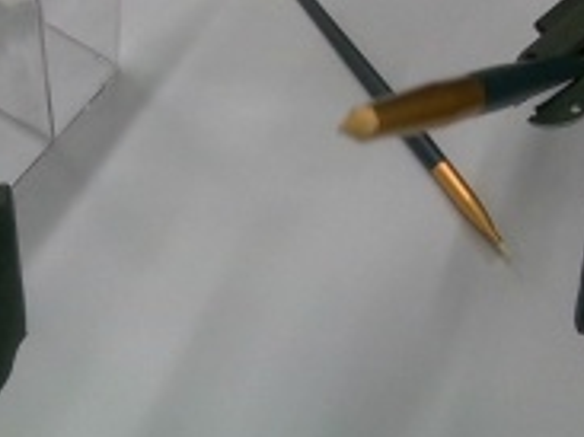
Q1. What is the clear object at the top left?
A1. It looks like a transparent plastic box or holder, only partly in view.

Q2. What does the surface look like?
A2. It is a plain, smooth, light grey or white surface.

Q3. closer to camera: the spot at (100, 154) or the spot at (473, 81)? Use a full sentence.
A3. Comparing the spot at (100, 154) with the spot at (473, 81), the nearer to the camera is the spot at (473, 81).

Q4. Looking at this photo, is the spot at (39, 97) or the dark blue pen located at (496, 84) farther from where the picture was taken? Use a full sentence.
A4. Of the spot at (39, 97) and the dark blue pen located at (496, 84), the more distant from the viewpoint is the spot at (39, 97).

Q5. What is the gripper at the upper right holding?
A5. It is holding a dark-handled brush with a copper-coloured ferrule and a pale tip.

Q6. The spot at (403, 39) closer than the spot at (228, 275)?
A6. No.

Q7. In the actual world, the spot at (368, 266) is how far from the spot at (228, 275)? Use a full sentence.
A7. The estimated distance from the spot at (228, 275) to the spot at (368, 266) is 48 mm.

